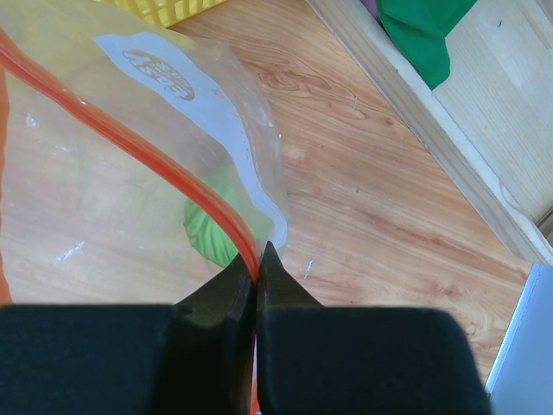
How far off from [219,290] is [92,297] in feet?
1.094

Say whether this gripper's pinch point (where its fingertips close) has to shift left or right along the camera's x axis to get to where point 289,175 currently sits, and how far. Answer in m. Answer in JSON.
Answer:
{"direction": "right", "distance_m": 0.024}

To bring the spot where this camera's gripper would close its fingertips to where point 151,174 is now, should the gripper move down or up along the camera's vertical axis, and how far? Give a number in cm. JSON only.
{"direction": "up", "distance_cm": 5.3}

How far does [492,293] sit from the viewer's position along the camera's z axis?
436mm

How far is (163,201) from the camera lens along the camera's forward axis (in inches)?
14.21

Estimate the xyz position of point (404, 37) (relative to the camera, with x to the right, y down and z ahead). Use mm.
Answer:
(121, -155, 308)

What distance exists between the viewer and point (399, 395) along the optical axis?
0.093 feet

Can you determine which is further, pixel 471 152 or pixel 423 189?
pixel 423 189

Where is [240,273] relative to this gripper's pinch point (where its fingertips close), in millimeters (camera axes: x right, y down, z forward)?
(-4, 1, -46)

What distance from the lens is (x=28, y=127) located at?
0.334 meters

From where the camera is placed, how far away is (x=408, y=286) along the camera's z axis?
0.416 m

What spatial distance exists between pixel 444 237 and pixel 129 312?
44.7 centimetres

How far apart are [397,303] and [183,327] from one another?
425 mm

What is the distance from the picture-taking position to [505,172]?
1.368ft

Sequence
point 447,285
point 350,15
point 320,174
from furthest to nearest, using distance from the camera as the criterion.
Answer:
1. point 447,285
2. point 320,174
3. point 350,15

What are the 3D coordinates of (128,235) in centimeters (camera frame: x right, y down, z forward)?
(-15.6, 3.2, 35.8)

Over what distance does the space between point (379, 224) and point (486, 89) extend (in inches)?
8.25

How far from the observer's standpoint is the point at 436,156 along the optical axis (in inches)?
15.59

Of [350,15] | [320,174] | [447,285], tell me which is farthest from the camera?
[447,285]

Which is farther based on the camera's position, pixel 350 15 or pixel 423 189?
pixel 423 189

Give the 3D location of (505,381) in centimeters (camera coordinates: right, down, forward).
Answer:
(31.3, 23.8, 45.0)

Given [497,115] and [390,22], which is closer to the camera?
[390,22]

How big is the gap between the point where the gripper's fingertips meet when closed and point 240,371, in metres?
0.084

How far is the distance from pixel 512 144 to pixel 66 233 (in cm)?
53.1

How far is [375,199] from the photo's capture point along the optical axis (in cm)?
39.8

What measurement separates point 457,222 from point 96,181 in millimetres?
423

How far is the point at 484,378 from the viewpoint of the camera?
446mm
